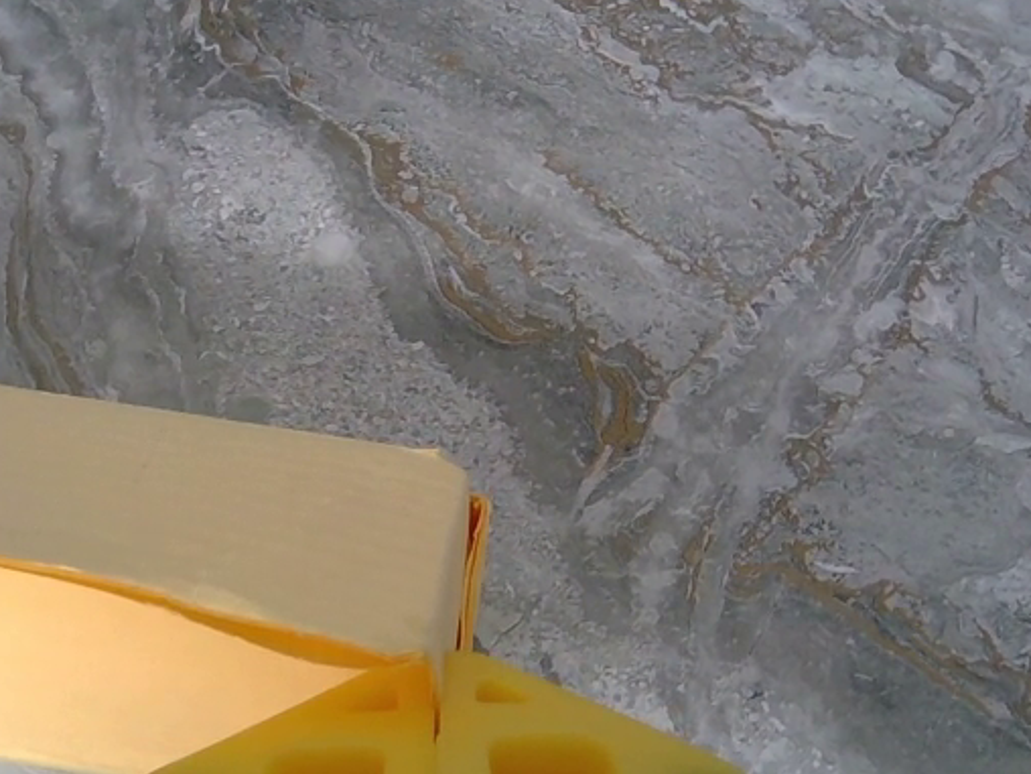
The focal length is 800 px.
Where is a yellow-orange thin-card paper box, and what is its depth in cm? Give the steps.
Pixel: (25, 577)
Opposite edges: (81, 771), (136, 409)
Size in pixels = sqrt((136 - 81)^2 + (771 - 409)^2) = 366 px
True size: about 4.6 cm
Depth = focal length * true size / size in pixels = 800 * 4.6 / 366 = 10.1 cm
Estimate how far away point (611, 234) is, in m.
0.23
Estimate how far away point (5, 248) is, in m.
0.24
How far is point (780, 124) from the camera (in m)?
0.24
